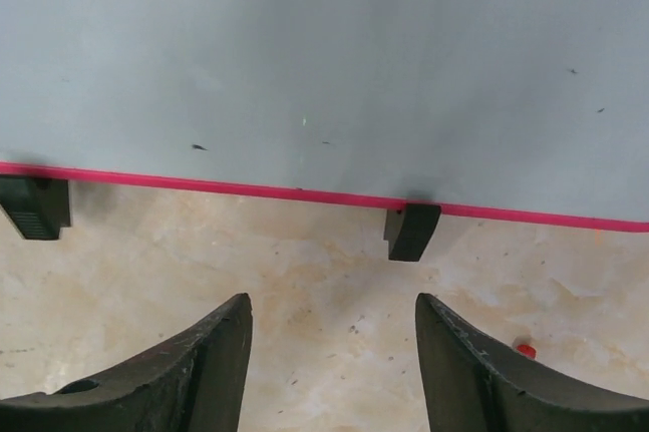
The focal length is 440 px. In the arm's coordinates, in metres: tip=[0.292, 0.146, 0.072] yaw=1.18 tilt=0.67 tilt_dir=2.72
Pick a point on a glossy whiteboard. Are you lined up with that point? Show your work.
Glossy whiteboard: pixel (569, 107)
Going straight down, the gripper lands at: (333, 265)
Gap right in the picture ≈ 0.068 m
Gap up in the picture ≈ 0.065 m
Picture right, in the arm's axes = (cos(yaw), sin(yaw)) = (cos(1.18), sin(1.18)) = (0.381, 0.925)
Picture up, in the arm's axes = (-sin(yaw), cos(yaw)) = (-0.925, 0.381)
Move = gap right × picture right + gap up × picture up = 0.068 × (0.381, 0.925) + 0.065 × (-0.925, 0.381) = (-0.034, 0.088) m
Target = tip + move = (0.292, 0.146) + (-0.034, 0.088) = (0.258, 0.234) m
Length of the move = √((-0.034)² + 0.088²) = 0.094 m
Lined up (within 0.02 m)? 0.094 ≥ 0.02, so no
